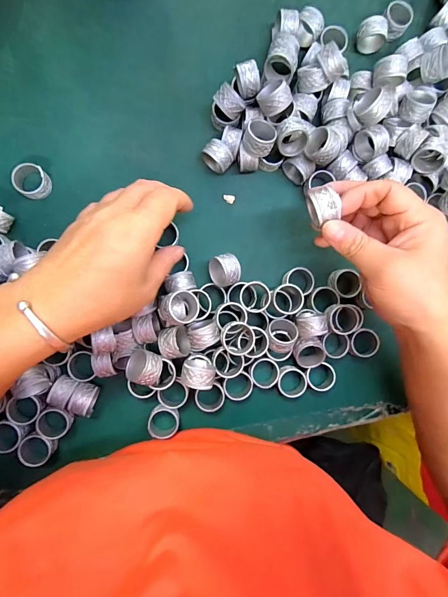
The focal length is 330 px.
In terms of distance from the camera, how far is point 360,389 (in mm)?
328

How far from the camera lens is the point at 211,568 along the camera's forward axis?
0.172m

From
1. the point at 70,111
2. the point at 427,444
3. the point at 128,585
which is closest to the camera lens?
the point at 128,585

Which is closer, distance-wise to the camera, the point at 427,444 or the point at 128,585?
the point at 128,585

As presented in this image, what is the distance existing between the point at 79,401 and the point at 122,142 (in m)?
0.237

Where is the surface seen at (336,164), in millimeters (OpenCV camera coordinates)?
(105, -126, 307)

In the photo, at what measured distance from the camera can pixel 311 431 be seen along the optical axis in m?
0.321

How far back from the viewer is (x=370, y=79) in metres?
0.305

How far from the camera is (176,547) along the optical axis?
18.0cm

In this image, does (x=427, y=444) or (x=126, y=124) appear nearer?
(x=427, y=444)

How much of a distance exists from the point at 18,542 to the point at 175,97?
0.352 metres

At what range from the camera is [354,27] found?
32.6cm

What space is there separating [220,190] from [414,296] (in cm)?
19.3

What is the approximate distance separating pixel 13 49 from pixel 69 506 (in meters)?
0.373

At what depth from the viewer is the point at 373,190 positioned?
0.741 ft

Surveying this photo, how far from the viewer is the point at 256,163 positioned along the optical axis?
0.986 ft

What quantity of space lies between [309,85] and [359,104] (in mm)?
49

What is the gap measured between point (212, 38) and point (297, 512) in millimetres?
402

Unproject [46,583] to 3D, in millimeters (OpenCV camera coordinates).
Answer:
(-82, 132, 151)

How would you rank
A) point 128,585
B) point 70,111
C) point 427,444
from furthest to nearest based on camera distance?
1. point 70,111
2. point 427,444
3. point 128,585

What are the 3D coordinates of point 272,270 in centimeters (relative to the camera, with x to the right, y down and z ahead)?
(4.9, -2.9, 32.9)

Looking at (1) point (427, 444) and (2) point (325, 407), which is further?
(2) point (325, 407)

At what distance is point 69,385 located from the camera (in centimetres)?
27.9
